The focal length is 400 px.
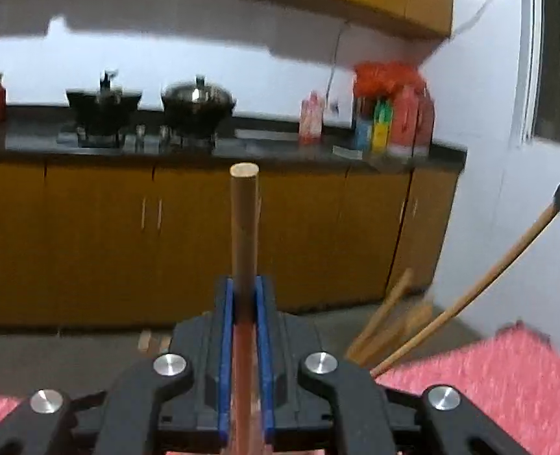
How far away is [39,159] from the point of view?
44.25 inches

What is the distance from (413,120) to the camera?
76.80 inches

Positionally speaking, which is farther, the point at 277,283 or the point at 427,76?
the point at 427,76

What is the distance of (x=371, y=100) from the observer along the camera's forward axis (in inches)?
82.93

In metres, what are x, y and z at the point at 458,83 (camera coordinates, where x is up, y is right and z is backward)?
(0.762, 0.996, -1.931)

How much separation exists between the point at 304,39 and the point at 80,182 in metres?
1.385

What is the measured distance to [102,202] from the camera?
1270mm

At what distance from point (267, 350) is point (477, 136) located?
6.922 ft

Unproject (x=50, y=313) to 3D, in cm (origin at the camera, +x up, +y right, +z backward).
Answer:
(-35.0, -86.7, -132.4)

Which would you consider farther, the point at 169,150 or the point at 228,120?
the point at 228,120

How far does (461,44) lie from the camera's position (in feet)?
6.113

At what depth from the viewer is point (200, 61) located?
69.68 inches

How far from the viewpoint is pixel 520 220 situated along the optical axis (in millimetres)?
1661

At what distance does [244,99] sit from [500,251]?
150.2 cm

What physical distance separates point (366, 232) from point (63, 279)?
4.270ft

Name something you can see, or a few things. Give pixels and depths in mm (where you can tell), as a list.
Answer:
- counter (18, 142): 1155 mm
- wooden chopstick (244, 233)

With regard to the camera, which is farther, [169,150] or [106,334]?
[106,334]

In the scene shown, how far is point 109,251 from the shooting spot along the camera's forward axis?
4.410 feet
